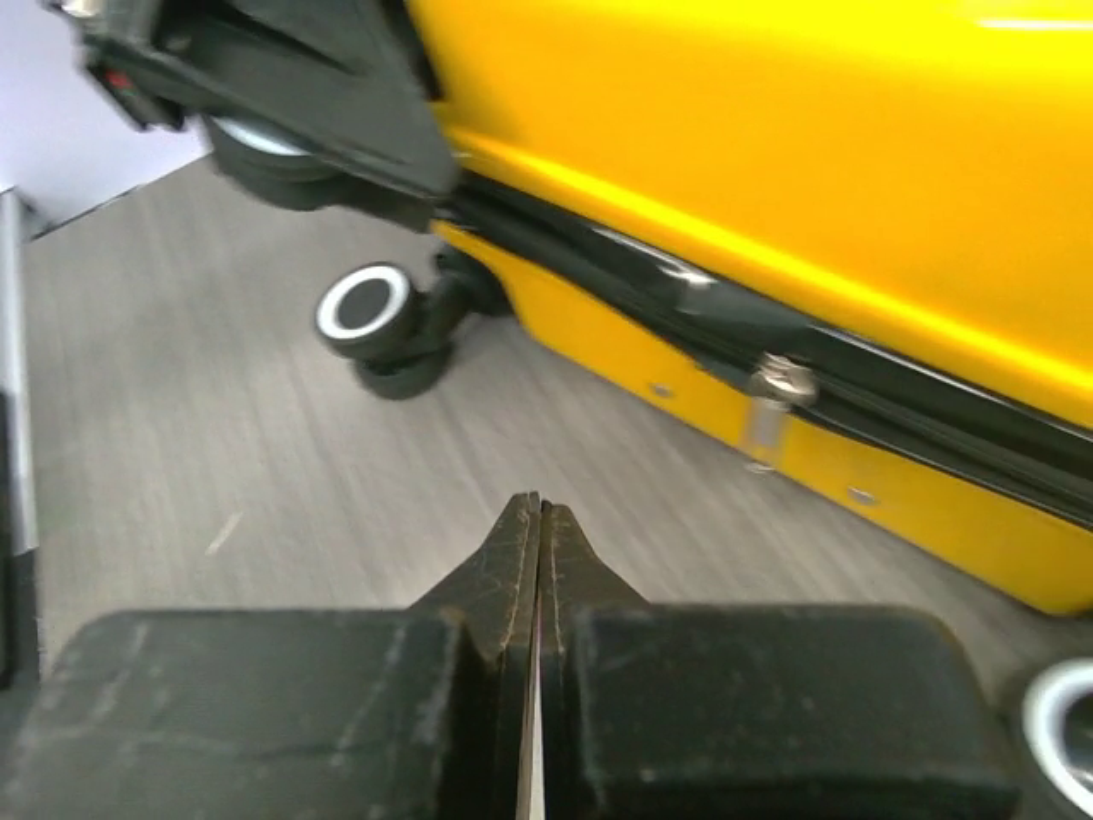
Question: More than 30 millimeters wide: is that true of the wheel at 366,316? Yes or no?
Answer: Yes

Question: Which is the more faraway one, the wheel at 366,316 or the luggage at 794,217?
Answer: wheel

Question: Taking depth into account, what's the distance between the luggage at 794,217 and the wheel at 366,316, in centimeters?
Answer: 21.7

